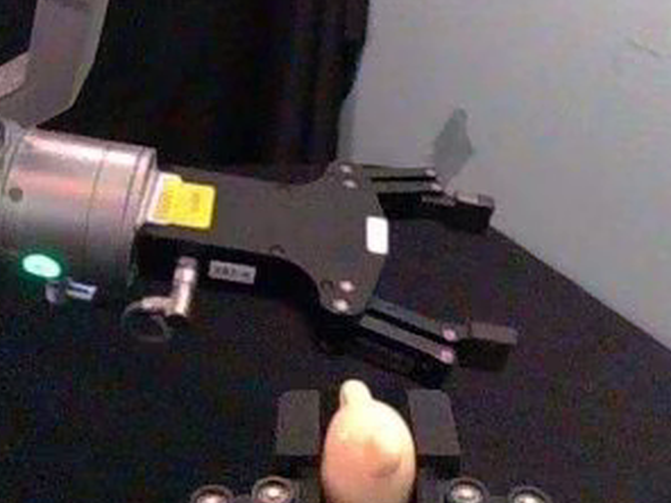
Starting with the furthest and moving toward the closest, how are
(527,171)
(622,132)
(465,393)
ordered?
(527,171)
(622,132)
(465,393)

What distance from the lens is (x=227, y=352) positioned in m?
0.543

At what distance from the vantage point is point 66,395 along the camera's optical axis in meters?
0.485

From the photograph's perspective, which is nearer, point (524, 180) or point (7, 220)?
point (7, 220)

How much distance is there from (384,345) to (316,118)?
2.321 feet

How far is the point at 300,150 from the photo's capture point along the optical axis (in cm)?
103.2

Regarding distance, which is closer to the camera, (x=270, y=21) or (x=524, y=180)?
(x=524, y=180)

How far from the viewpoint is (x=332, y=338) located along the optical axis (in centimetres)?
34.2

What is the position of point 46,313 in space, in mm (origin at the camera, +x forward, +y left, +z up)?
(562, 180, -38)

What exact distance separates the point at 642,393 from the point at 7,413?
35.8 cm

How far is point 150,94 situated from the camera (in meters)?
0.973

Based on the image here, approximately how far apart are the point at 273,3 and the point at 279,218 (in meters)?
0.683

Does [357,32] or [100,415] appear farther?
[357,32]

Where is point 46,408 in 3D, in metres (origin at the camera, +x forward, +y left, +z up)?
(0.470, 0.149, -0.080)

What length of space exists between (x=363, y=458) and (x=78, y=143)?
0.791 ft

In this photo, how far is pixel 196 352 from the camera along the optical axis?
539 millimetres

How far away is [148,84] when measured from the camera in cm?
96.9

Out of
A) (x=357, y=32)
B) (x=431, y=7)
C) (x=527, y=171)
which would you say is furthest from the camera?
(x=357, y=32)

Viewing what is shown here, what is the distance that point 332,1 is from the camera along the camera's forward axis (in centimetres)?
96.7

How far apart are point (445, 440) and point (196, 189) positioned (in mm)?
233

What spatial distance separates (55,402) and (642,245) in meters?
0.399

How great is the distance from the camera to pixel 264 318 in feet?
1.923

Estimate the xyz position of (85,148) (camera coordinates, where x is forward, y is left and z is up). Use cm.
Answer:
(34.8, 9.9, 4.1)
